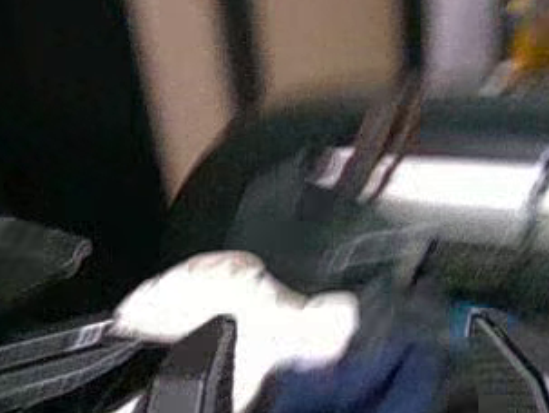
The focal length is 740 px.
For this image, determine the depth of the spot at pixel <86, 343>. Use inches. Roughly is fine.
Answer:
The camera is 10 inches from the spot at pixel <86, 343>.
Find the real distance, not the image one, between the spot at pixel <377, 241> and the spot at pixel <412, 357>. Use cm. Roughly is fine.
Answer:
Estimated: 7 centimeters.
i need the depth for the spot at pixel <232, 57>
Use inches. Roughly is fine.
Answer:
Roughly 34 inches.
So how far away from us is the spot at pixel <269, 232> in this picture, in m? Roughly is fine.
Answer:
About 0.32 meters.
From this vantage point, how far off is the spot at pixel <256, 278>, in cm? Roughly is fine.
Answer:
Looks like 30 centimeters.
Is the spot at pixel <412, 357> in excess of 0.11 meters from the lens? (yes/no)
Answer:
Yes
